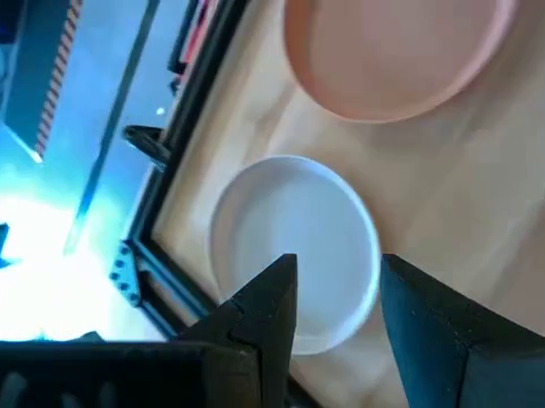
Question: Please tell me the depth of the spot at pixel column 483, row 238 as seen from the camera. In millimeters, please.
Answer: 264 millimeters.

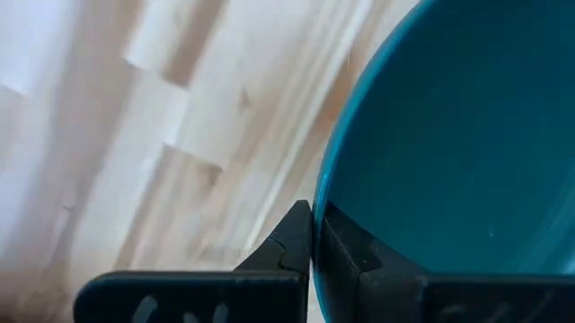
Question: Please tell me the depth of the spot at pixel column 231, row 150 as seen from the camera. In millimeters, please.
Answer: 212 millimeters.

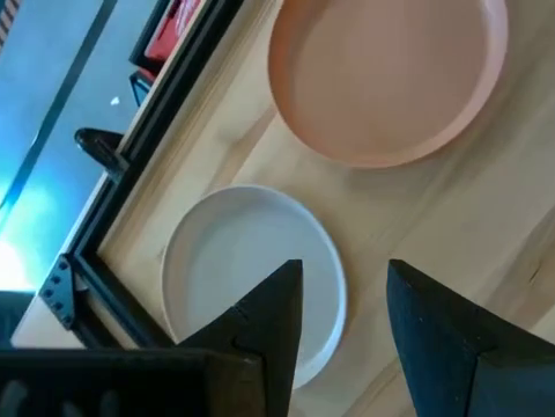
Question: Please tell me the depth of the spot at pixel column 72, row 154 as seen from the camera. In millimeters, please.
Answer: 1786 millimeters.

